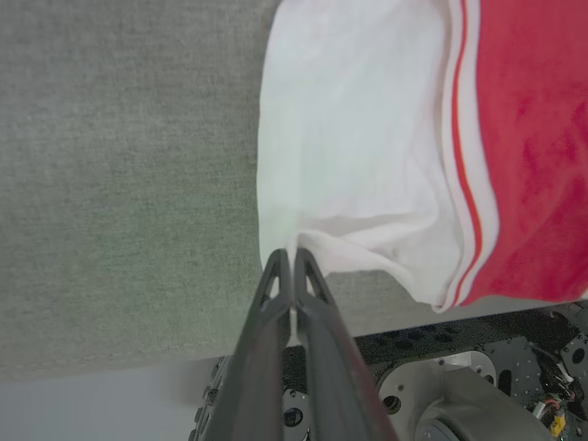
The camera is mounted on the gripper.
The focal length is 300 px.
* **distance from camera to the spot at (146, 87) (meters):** 0.102
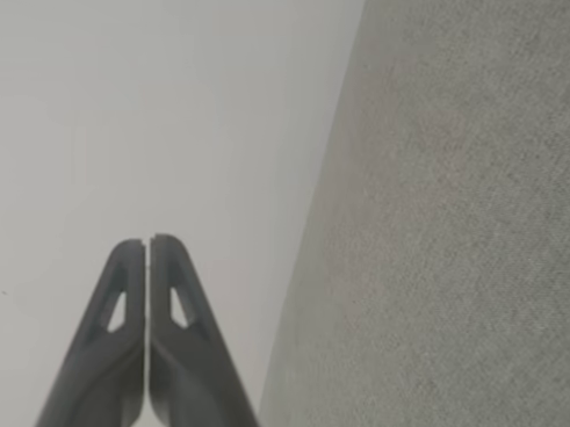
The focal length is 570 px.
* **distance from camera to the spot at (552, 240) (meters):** 0.215
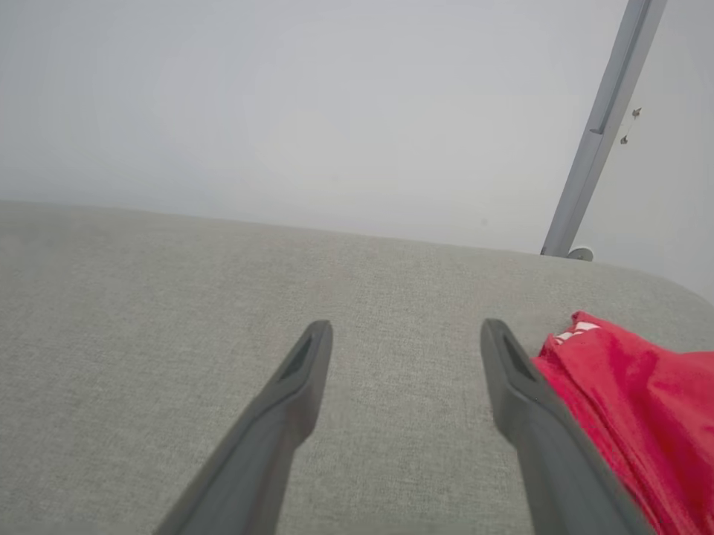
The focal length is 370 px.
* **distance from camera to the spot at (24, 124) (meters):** 0.575
